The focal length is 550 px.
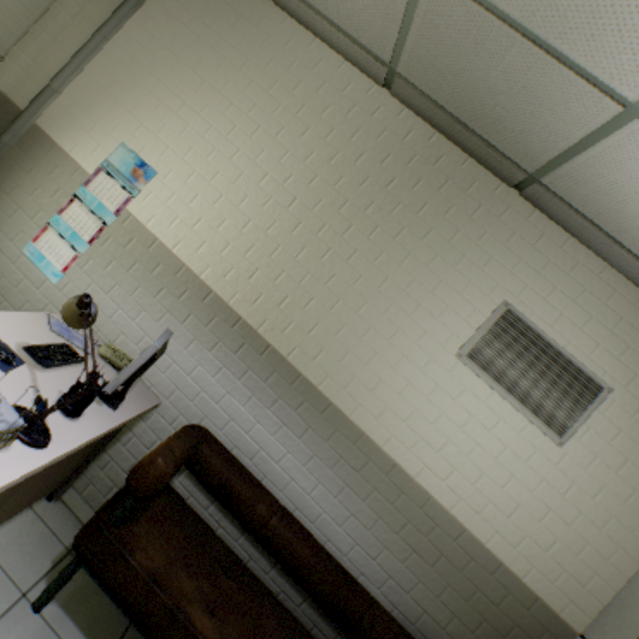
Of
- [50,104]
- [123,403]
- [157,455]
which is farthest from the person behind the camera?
[50,104]

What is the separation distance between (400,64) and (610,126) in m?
1.18

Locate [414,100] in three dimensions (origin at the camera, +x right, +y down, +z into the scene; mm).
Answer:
(564, -1343, 3319)

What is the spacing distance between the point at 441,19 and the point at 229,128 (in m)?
1.53

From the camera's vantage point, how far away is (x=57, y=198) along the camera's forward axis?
11.3ft

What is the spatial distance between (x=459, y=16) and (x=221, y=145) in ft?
5.52

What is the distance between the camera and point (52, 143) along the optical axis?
11.3 feet

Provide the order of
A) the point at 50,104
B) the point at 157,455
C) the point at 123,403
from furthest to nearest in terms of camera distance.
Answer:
the point at 50,104 > the point at 123,403 > the point at 157,455

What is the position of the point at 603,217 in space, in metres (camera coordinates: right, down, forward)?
(1.44, -0.55, 3.05)

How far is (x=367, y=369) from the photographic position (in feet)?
11.4

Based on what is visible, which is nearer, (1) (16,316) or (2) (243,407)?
(1) (16,316)

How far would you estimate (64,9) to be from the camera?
10.8 feet

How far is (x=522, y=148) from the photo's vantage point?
297cm

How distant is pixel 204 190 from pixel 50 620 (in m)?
2.45

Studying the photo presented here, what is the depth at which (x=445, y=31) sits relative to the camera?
2.51 metres

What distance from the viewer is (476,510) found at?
11.4 ft

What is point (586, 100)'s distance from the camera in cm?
231

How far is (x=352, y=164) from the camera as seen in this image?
347 cm

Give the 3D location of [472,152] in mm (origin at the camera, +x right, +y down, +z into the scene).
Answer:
(909, -1030, 3399)

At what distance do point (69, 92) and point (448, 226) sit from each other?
2.68 m

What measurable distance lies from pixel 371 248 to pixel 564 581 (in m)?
2.10

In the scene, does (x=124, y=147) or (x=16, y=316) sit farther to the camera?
(x=124, y=147)
